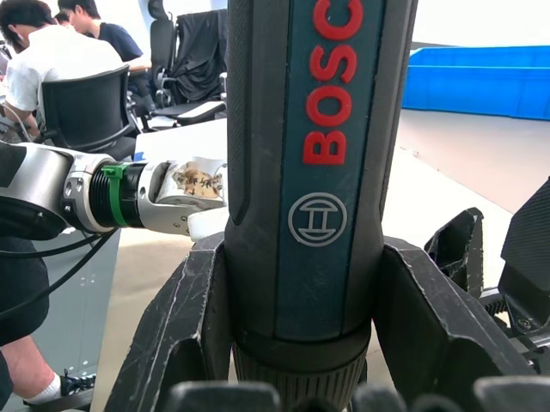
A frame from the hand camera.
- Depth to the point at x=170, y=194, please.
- 26.1 centimeters
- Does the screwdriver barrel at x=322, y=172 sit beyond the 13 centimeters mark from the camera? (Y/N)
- N
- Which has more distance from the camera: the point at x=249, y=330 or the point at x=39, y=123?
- the point at x=39, y=123
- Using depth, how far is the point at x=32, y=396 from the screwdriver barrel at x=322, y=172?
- 120.6 centimeters
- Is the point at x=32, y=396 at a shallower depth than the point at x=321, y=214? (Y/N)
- N
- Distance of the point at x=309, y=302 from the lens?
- 7.2 centimeters
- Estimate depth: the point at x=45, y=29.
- 132.9 centimeters
